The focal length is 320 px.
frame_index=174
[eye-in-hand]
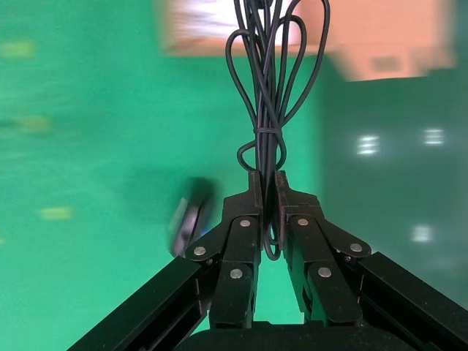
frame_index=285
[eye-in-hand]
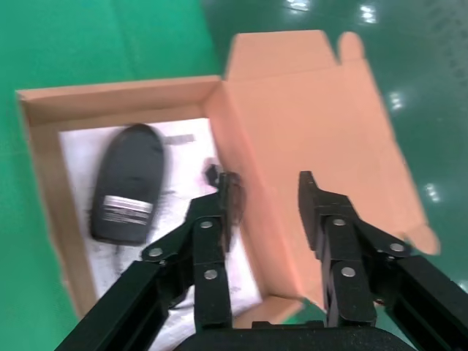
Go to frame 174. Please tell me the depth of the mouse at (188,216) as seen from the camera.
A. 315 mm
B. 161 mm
A.
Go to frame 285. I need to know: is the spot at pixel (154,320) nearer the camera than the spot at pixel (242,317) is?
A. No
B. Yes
B.
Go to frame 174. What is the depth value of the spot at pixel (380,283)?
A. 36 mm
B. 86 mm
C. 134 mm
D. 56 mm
B.
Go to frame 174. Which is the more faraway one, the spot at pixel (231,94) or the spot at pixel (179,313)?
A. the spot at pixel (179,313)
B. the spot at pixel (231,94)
B.
